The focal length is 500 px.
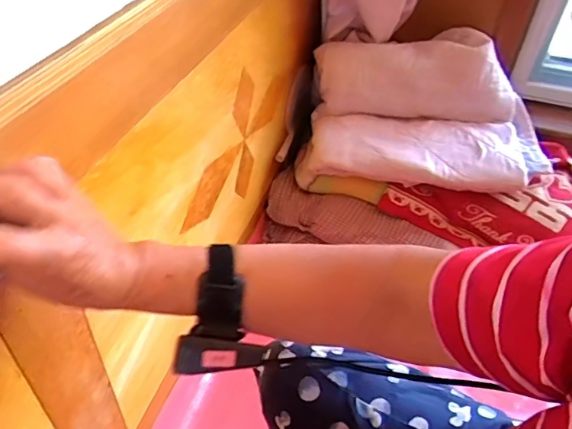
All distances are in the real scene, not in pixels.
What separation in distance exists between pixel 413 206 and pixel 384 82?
0.290 m

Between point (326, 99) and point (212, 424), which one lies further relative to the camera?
point (326, 99)

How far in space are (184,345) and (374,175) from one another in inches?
31.57

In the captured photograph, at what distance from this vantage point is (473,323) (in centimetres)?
31.5

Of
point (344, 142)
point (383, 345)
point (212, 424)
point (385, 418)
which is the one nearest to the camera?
point (383, 345)

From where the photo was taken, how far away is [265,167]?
1.128 meters

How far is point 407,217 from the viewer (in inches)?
45.89

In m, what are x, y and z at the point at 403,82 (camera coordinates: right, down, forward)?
(0.259, -0.291, 1.106)

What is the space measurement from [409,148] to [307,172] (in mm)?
230

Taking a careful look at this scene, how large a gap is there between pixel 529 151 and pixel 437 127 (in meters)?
0.219

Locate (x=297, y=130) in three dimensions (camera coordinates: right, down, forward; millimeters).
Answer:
(26, -199, 1189)

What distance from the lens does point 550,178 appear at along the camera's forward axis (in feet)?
3.659

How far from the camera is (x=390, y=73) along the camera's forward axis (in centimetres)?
108.8

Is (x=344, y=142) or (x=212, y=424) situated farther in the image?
(x=344, y=142)

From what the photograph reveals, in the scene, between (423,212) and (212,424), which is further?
(423,212)

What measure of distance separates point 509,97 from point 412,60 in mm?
301

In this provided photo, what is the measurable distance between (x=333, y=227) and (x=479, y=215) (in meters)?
0.330

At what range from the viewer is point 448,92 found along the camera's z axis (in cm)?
114.5

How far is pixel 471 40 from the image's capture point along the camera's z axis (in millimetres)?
1131

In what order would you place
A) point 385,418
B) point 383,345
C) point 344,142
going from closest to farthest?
1. point 383,345
2. point 385,418
3. point 344,142

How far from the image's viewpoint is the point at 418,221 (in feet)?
3.817

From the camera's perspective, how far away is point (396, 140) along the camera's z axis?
3.688ft

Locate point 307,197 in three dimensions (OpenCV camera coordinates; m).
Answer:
(0.051, -0.040, 1.163)
